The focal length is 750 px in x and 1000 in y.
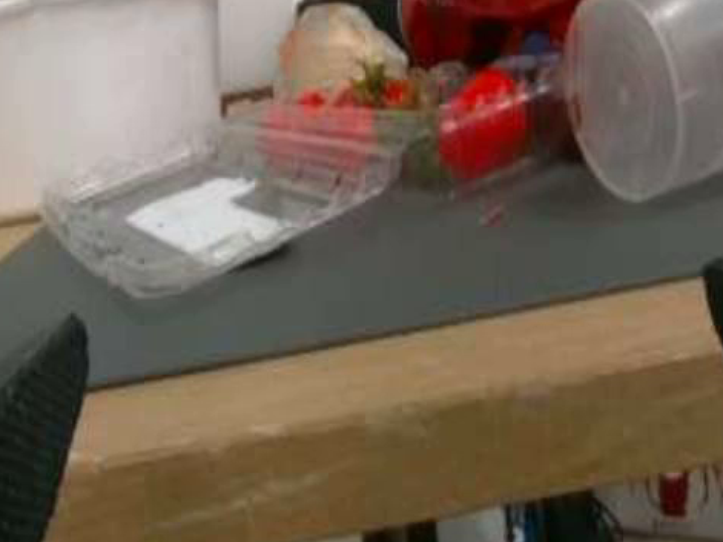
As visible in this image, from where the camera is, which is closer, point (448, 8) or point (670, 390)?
point (670, 390)

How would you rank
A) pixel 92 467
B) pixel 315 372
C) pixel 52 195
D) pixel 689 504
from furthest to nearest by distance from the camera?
pixel 689 504 > pixel 52 195 > pixel 315 372 > pixel 92 467

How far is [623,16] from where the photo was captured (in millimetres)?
248

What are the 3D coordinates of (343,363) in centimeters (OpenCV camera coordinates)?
(-0.4, 1.7, 18.8)

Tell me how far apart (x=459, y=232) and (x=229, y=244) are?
82mm

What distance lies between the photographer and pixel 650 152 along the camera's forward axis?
10.00 inches

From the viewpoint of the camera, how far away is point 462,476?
168 mm

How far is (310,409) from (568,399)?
5.6 centimetres

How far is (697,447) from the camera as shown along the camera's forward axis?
170 millimetres

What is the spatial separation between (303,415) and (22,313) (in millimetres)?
144

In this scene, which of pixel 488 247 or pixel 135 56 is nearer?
pixel 488 247

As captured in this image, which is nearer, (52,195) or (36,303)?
(36,303)

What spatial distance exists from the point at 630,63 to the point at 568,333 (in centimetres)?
10.2

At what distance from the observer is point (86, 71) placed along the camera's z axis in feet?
1.349

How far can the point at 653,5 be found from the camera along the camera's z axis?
24.1cm

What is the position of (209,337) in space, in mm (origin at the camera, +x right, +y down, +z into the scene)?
(-44, 15, 216)

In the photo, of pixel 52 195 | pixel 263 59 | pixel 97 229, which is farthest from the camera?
pixel 263 59

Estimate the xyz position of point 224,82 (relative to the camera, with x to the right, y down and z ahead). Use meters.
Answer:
(-0.140, -0.145, 0.767)

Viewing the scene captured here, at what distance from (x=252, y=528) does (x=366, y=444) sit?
2.9cm

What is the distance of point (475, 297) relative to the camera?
0.212 meters

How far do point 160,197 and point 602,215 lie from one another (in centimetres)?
22.7

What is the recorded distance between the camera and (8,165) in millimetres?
418

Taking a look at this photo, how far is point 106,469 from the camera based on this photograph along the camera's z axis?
0.531ft
